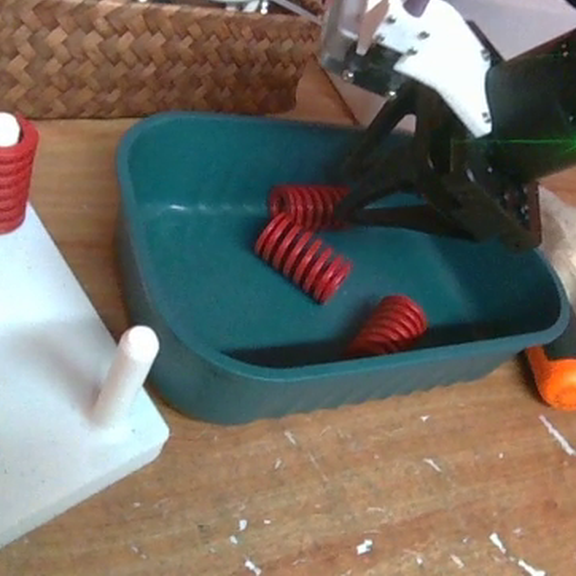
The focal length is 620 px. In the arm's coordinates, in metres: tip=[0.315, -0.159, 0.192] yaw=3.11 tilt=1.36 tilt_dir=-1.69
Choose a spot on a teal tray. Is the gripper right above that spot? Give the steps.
Teal tray: pixel (223, 361)
Where the gripper would land: below the picture
Offset right in the picture: about 0.017 m
Offset up in the picture: about 0.091 m
Picture right, in the arm's axes = (cos(yaw), sin(yaw)) = (cos(3.11), sin(3.11)) = (-1.000, 0.032)
Picture up, in the arm's axes = (-sin(yaw), cos(yaw)) = (-0.032, -1.000)
Move = offset right * picture right + offset up * picture up = 0.017 * (-1.000, 0.032) + 0.091 * (-0.032, -1.000) = (-0.020, -0.090) m
New position = tip + move = (0.315, -0.159) + (-0.020, -0.090) = (0.295, -0.249) m
Length of the move = sqrt((-0.020)^2 + (-0.090)^2) = 0.092 m
Lined up (within 0.02 m)? 0.092 >= 0.02, so no
